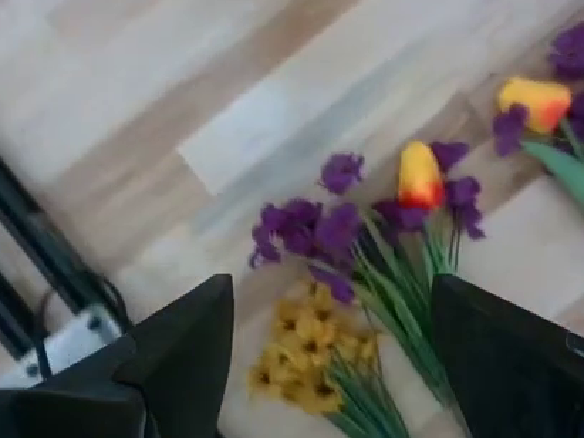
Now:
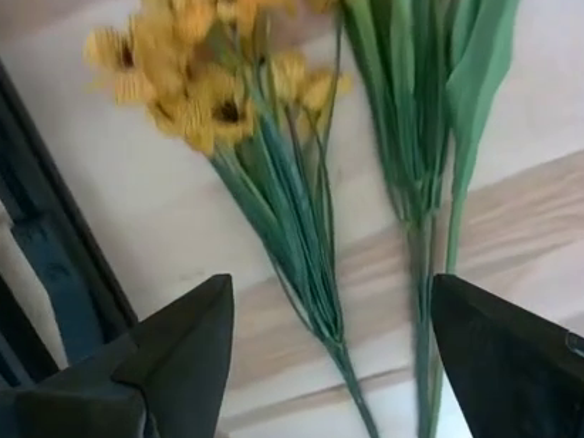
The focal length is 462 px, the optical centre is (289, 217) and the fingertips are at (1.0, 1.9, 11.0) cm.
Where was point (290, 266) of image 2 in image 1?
out of view
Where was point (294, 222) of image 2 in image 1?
[375, 427]
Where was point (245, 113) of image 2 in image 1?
[333, 388]
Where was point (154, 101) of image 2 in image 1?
[281, 393]
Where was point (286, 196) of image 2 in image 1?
[367, 416]
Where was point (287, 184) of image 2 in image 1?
[363, 405]
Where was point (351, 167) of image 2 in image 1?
[401, 383]
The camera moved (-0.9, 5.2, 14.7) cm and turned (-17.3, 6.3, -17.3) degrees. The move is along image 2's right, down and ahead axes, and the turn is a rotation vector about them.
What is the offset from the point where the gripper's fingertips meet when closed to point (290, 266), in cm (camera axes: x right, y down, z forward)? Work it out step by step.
Same point in image 1: out of view, so can't triangulate
Depth by eye: about 22.0 cm
Right of the camera = (x - centre x) * depth / focal length = (290 - 289) * 22.0 / 462 = 0.0 cm
Down from the camera = (y - centre y) * depth / focal length = (266 - 217) * 22.0 / 462 = 2.3 cm
From the fingertips = (right, down, depth) - fingertips = (0.0, 2.3, 22.0) - (1.0, 1.9, 11.0) = (-1.0, 0.4, 11.0) cm
Between the fingers? no
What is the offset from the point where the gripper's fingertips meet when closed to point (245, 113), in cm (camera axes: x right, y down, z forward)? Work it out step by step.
Same point in image 1: (333, 388)
Lens distortion: small
With the camera's turn undone = (333, 388) rotated by (17.3, -6.3, 17.3) degrees = (252, 241)
Shift in y = 241 - 113 = 128 px
Pixels from centre = 241 - 217 = 24 px
Depth = (focal length * move down - pixels from centre * move ahead) / shift = (462 * 5.2 - 24 * 14.7) / 128 = (2402.4 - 352.8) / 128 = 2049.6 / 128 = 16.0 cm
Right of the camera = (x - centre x) * depth / focal length = (245 - 289) * 16.0 / 462 = -1.5 cm
Down from the camera = (y - centre y) * depth / focal length = (113 - 217) * 16.0 / 462 = -3.6 cm
From the fingertips = (right, down, depth) - fingertips = (-1.5, -3.6, 16.0) - (1.0, 1.9, 11.0) = (-2.5, -5.5, 5.0) cm
Between the fingers? no
